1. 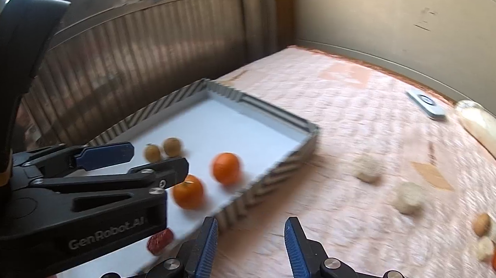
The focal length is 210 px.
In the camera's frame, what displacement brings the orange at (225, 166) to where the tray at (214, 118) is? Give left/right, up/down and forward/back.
Left: 1.1 in; up: 2.8 in; forward: 4.2 in
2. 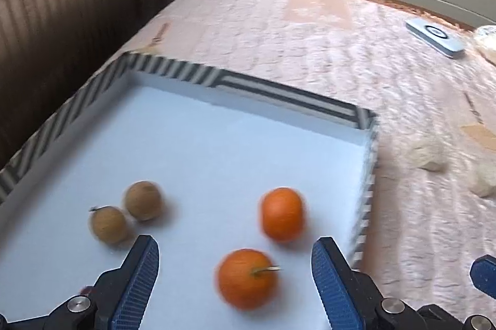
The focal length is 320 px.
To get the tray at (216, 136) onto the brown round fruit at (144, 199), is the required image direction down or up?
Down
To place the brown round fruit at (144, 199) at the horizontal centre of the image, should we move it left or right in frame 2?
Right
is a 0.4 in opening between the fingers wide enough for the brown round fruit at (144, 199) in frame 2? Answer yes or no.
No
